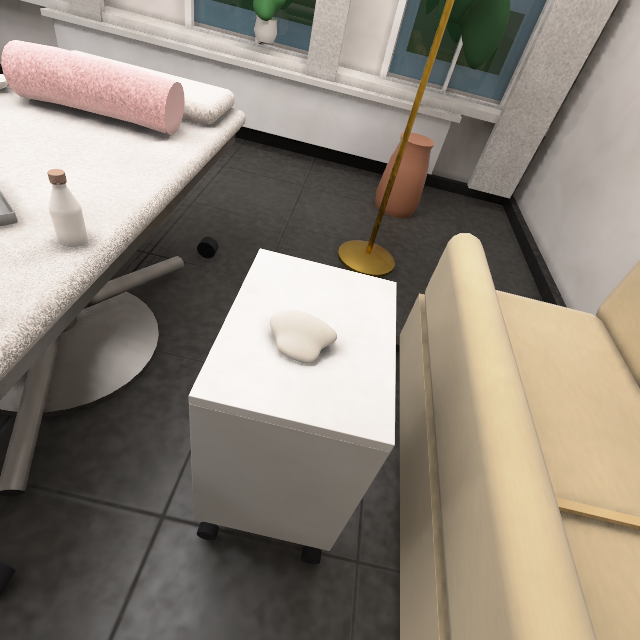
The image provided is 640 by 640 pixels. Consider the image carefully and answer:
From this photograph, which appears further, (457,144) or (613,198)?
(457,144)

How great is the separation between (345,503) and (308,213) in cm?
222.0

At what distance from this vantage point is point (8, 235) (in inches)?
37.19

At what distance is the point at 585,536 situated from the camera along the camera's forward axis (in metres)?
0.940

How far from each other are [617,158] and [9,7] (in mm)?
4475

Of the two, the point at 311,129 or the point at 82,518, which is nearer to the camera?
the point at 82,518

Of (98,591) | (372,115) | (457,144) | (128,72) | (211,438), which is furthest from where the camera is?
(457,144)

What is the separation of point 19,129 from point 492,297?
5.284 feet

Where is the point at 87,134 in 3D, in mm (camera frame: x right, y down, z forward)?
(-795, -634, 1393)

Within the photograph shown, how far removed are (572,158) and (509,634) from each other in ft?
9.822

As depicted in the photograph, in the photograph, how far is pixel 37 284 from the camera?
0.852 m

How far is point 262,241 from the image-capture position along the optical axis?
2.451 m

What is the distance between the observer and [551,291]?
98.56 inches

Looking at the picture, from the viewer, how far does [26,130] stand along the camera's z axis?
4.361 ft

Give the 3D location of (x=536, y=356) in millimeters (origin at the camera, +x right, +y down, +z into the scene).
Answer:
(731, 123, 1376)

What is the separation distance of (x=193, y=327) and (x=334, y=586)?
1.165m

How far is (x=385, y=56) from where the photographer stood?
2987 millimetres

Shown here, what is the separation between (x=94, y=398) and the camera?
146.5 cm

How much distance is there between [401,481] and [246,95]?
2946 mm

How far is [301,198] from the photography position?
294.6 cm

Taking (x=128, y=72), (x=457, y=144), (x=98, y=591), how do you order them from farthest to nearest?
(x=457, y=144)
(x=128, y=72)
(x=98, y=591)

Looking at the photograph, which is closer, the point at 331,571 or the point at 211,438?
the point at 211,438

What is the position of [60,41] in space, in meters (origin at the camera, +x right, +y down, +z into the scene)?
(-1.936, -2.078, 3.040)
